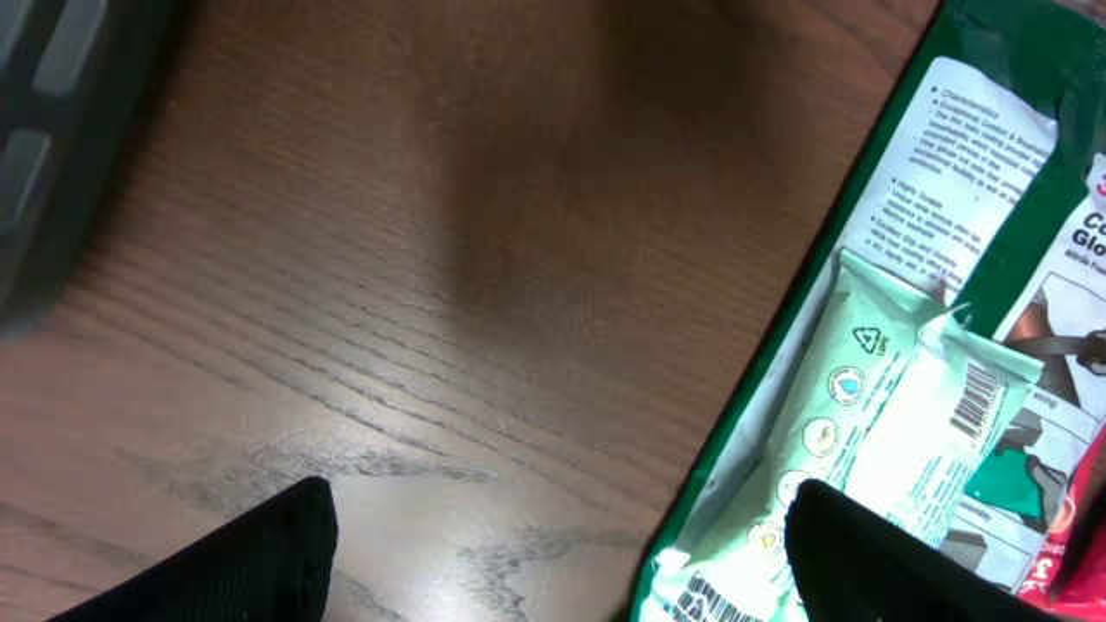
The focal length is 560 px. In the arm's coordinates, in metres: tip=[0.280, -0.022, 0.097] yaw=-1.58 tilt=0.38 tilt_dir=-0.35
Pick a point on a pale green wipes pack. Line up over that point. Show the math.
Pale green wipes pack: pixel (908, 387)
Spot straight below the gripper: (514, 376)
Offset right in the image ≈ 0.128 m
Offset up in the image ≈ 0.001 m
Image right, in the arm's axes = (cos(yaw), sin(yaw)) = (cos(-1.58), sin(-1.58)) = (-0.009, -1.000)
Image up, in the arm's axes = (-sin(yaw), cos(yaw)) = (1.000, -0.009)
Move = offset right × image right + offset up × image up = 0.128 × (-0.009, -1.000) + 0.001 × (1.000, -0.009) = (0.000, -0.128) m
Goal = tip + move = (0.280, -0.022) + (0.000, -0.128) = (0.280, -0.150) m
Length of the move = √(0.000² + (-0.128)²) = 0.128 m
Lined up before moving (within 0.02 m)? 0.128 ≥ 0.02, so no
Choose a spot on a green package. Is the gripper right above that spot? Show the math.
Green package: pixel (970, 206)
Spot straight below the gripper: (514, 376)
Offset right in the image ≈ 0.159 m
Offset up in the image ≈ 0.062 m
Image right, in the arm's axes = (cos(yaw), sin(yaw)) = (cos(-1.58), sin(-1.58)) = (-0.009, -1.000)
Image up, in the arm's axes = (-sin(yaw), cos(yaw)) = (1.000, -0.009)
Move = offset right × image right + offset up × image up = 0.159 × (-0.009, -1.000) + 0.062 × (1.000, -0.009) = (0.061, -0.160) m
Goal = tip + move = (0.280, -0.022) + (0.061, -0.160) = (0.341, -0.182) m
Length of the move = √(0.061² + (-0.160)²) = 0.171 m
Lined up (within 0.02 m)? 0.171 ≥ 0.02, so no
